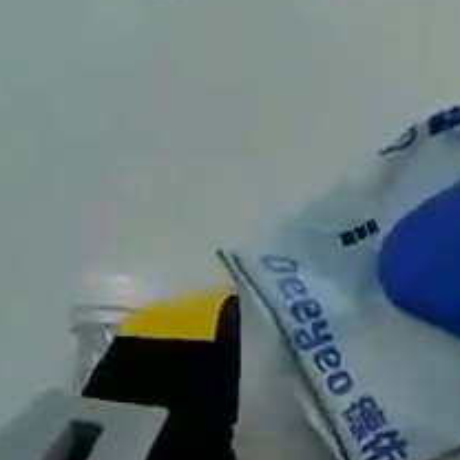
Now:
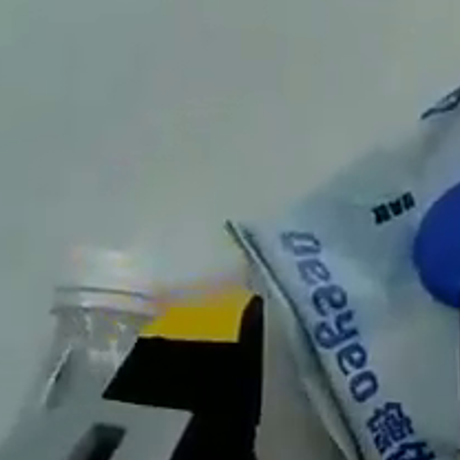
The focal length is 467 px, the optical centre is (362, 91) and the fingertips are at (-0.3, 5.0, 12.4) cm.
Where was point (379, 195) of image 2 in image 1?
[345, 223]
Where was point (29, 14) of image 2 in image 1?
[25, 75]
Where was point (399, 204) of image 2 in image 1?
[363, 229]
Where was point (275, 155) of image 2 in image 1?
[254, 193]
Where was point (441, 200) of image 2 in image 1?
[400, 223]
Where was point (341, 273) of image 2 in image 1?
[316, 288]
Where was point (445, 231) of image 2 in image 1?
[406, 250]
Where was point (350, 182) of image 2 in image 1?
[320, 213]
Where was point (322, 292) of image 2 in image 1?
[300, 304]
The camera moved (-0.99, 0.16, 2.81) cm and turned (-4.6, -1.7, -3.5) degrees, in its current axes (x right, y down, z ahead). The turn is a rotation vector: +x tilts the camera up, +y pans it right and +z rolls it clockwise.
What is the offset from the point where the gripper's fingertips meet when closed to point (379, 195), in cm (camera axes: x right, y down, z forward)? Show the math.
In image 1: (345, 223)
Lens distortion: small
Corrected for the turn = (345, 223) rotated by (4.6, 1.7, 3.5) degrees = (352, 182)
Disparity in x = 352 - 379 = -27 px
Pixels from centre = 352 - 362 = -10 px
Depth = (focal length * move right - pixels from centre * move ahead) / disparity = (467 * (-0.99) - (-10) * 2.81) / (-27) = (-462.33 - (-28.1)) / (-27) = -434.23 / (-27) = 16.1 cm
Right of the camera = (x - centre x) * depth / focal length = (379 - 362) * 16.1 / 467 = 0.6 cm
Down from the camera = (y - centre y) * depth / focal length = (195 - 91) * 16.1 / 467 = 3.6 cm
Offset = (right, down, depth) - fingertips = (0.6, 3.6, 16.1) - (-0.3, 5.0, 12.4) = (0.9, -1.4, 3.7) cm
If I closed now, would that point be between the fingertips? no
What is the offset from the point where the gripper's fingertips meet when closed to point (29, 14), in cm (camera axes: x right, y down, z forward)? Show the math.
In image 1: (25, 75)
Lens distortion: too large to triangulate
Estimated depth ~ 21.3 cm
Right of the camera ~ -18.9 cm
Down from the camera ~ -4.4 cm
Offset = (right, down, depth) - fingertips = (-18.9, -4.4, 21.3) - (-0.3, 5.0, 12.4) = (-18.6, -9.4, 8.9) cm
If I closed now, would that point be between the fingertips? no
